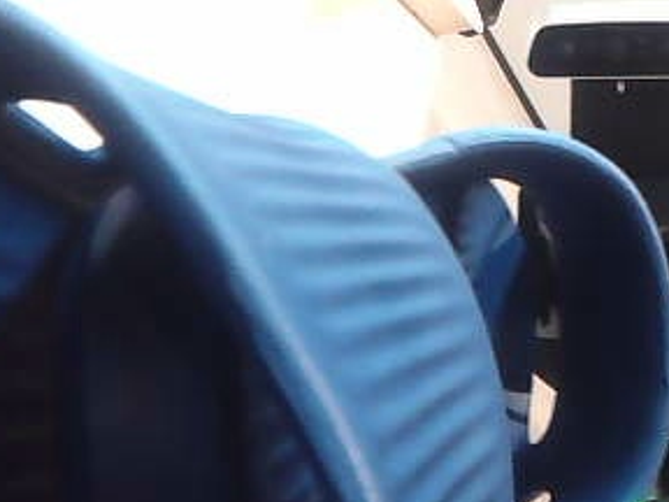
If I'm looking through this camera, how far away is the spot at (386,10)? 1054 mm, roughly.
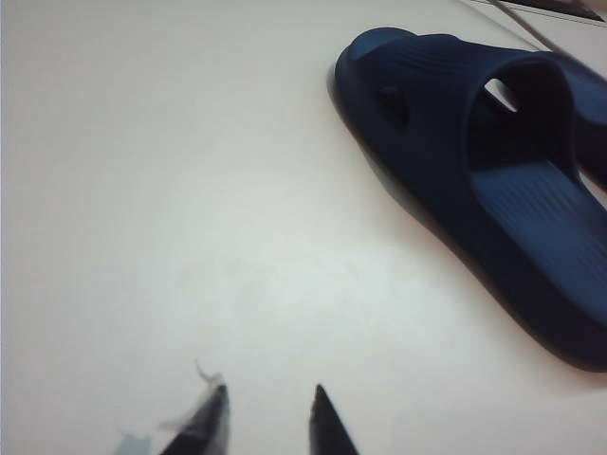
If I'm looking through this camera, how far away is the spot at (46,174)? 216 mm, roughly.
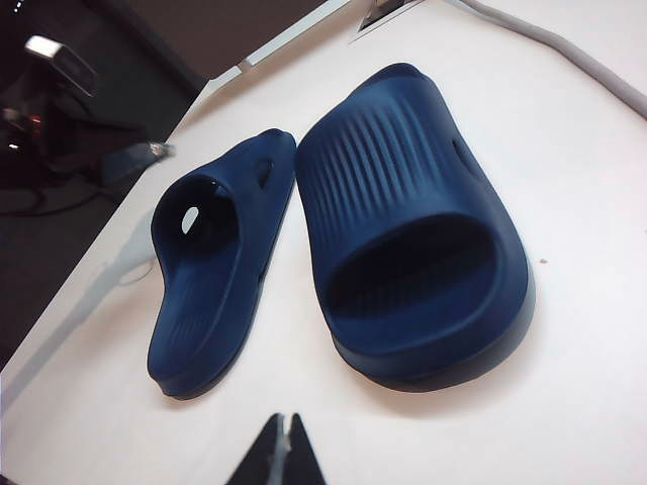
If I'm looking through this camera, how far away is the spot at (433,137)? 231 mm, roughly.
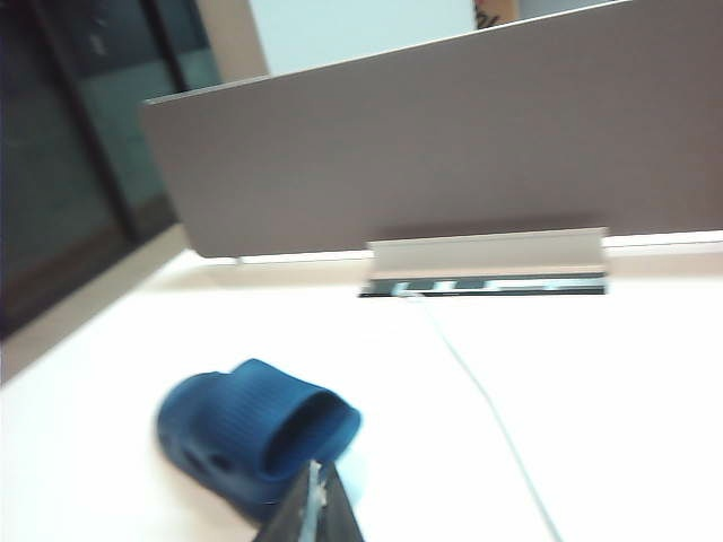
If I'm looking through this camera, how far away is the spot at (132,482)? 578 mm, roughly.
